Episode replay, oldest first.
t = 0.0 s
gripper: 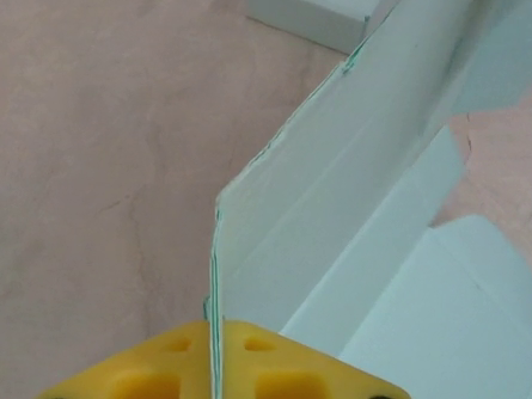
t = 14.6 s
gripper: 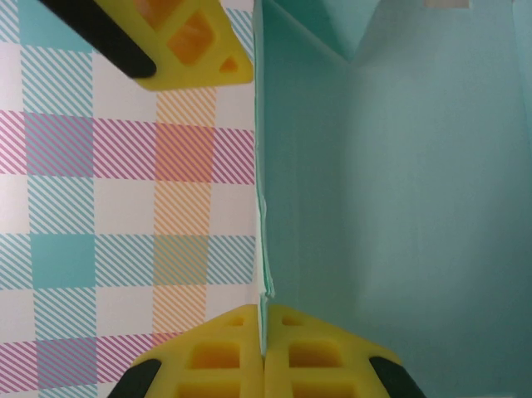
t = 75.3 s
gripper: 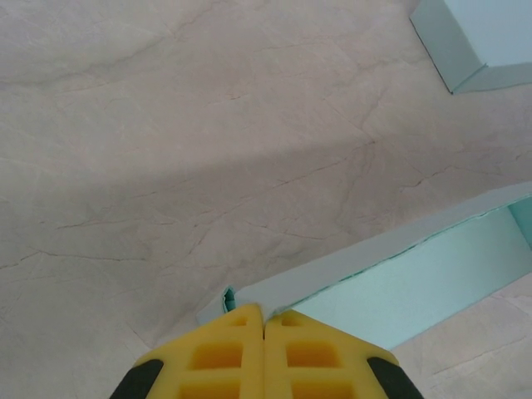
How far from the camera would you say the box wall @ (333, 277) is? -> About 9.3 cm
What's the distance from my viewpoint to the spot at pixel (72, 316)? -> About 18.4 cm
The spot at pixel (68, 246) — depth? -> About 19.5 cm
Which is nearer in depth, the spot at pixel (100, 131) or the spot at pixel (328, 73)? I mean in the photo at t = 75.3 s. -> The spot at pixel (100, 131)
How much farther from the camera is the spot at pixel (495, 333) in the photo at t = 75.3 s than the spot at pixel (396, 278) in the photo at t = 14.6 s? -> 13.8 cm
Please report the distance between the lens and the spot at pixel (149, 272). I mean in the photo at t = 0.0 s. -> About 30.7 cm
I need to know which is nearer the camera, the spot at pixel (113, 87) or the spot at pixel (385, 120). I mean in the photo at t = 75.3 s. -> The spot at pixel (113, 87)
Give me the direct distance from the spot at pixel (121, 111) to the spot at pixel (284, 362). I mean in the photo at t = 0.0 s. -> About 31.8 cm
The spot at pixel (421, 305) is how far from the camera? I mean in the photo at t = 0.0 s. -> About 26.8 cm
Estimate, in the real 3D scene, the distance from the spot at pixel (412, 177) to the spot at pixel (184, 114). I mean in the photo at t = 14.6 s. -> About 42.9 cm
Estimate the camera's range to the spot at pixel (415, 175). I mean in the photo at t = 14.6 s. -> About 12.3 cm
